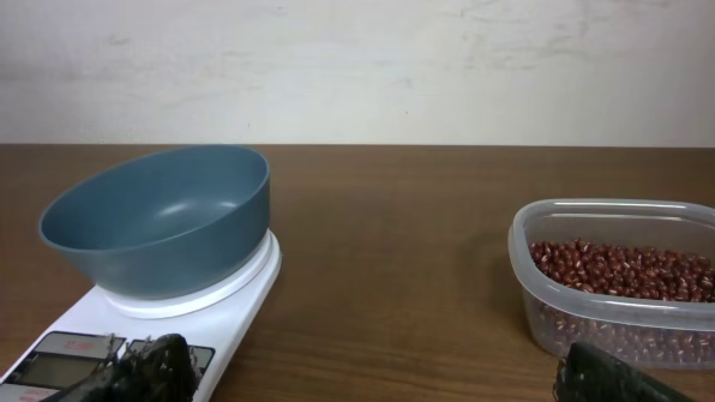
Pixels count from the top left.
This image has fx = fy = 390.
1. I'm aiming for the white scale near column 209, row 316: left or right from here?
Left.
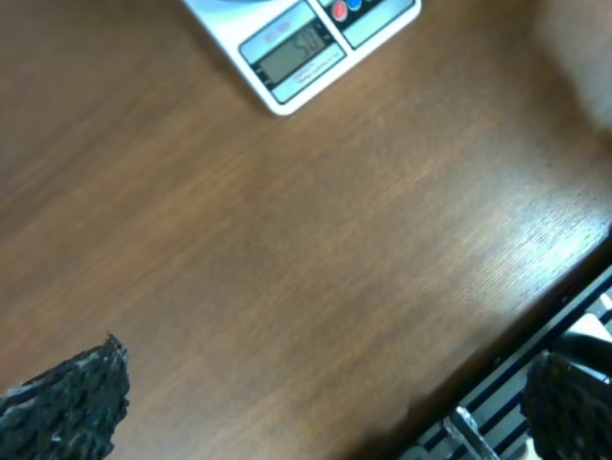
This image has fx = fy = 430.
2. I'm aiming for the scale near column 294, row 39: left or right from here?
Left.
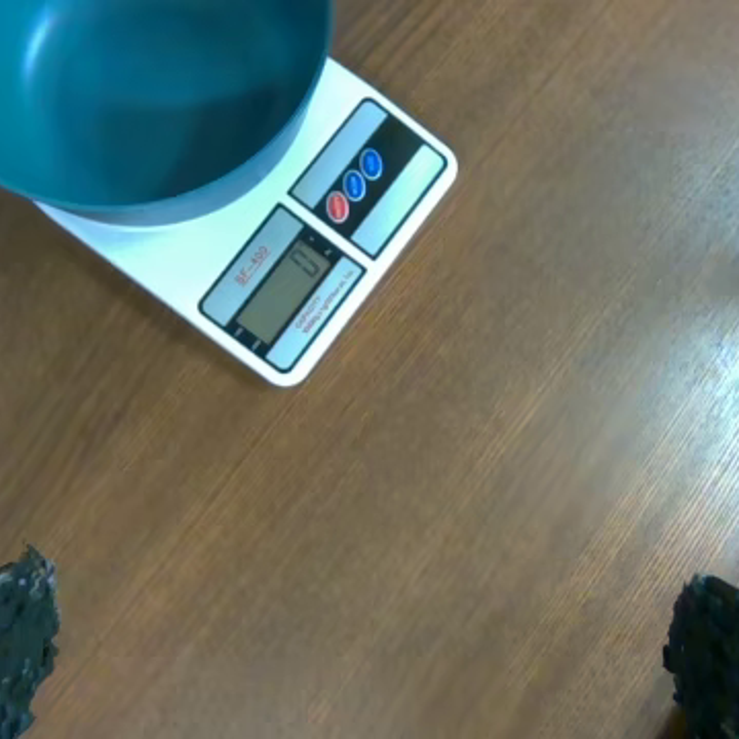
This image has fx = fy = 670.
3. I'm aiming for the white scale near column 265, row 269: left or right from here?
Left.
